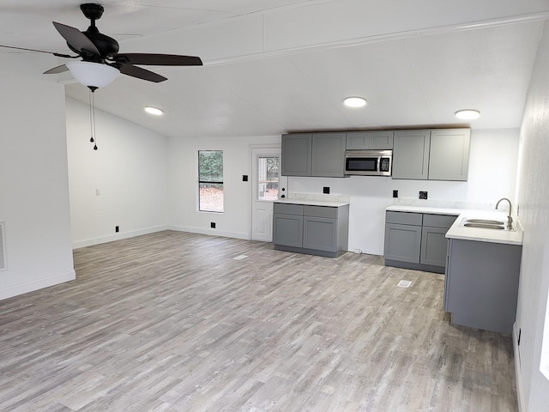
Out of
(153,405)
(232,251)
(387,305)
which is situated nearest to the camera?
(153,405)

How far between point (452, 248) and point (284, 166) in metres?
3.46

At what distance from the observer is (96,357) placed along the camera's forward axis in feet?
9.10

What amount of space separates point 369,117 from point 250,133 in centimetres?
243

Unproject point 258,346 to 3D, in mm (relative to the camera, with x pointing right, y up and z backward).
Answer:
(-126, -1111, -2979)

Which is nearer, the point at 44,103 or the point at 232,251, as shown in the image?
the point at 44,103

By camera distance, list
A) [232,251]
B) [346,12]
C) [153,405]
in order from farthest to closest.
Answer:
[232,251] > [346,12] > [153,405]

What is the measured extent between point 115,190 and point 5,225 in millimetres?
2941

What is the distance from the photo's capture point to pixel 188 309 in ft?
12.2

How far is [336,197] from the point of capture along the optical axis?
6262mm

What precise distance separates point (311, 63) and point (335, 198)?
3005mm

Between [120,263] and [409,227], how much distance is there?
4104 mm

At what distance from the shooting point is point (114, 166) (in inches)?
267

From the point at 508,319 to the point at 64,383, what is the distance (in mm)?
3443

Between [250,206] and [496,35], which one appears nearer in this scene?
[496,35]

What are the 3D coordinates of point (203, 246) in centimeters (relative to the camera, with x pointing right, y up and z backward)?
(-123, -71, -652)

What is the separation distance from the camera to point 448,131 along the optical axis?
5031 millimetres

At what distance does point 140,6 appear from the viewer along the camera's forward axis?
105 inches

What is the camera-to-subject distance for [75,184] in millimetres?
6117

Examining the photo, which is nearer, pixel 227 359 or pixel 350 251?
pixel 227 359

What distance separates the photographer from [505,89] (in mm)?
3691

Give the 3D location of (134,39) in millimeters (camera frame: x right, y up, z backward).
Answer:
(-1341, 1587, -3594)

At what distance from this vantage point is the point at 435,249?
500cm
